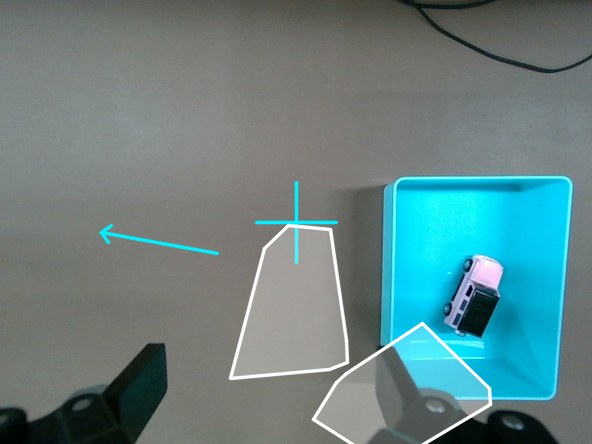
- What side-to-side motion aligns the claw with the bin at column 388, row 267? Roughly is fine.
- right: 13 centimetres
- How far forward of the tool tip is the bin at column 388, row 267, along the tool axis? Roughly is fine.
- approximately 31 centimetres
